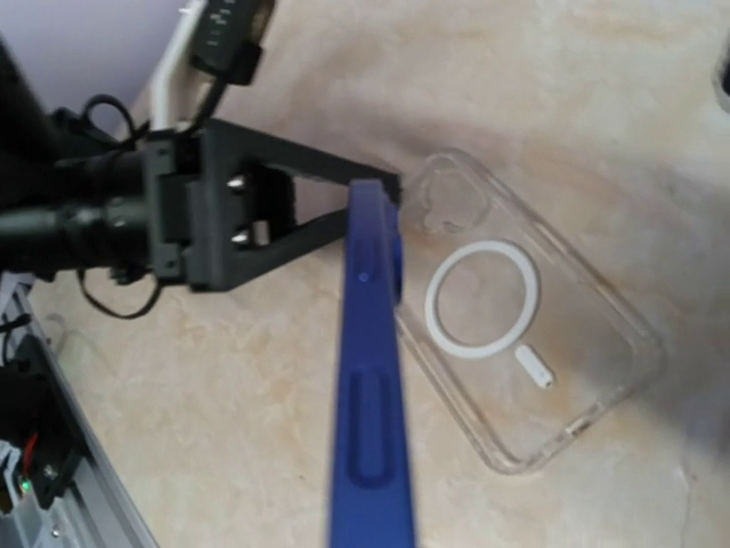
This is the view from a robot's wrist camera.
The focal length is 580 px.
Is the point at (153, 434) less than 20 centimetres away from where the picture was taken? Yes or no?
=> no
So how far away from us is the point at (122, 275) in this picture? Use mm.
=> 268 millimetres
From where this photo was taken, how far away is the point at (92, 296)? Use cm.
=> 49.2 centimetres
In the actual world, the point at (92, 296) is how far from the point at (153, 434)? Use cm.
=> 18.3 centimetres
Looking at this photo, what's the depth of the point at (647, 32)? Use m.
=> 0.253 metres
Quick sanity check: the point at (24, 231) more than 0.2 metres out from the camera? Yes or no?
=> yes
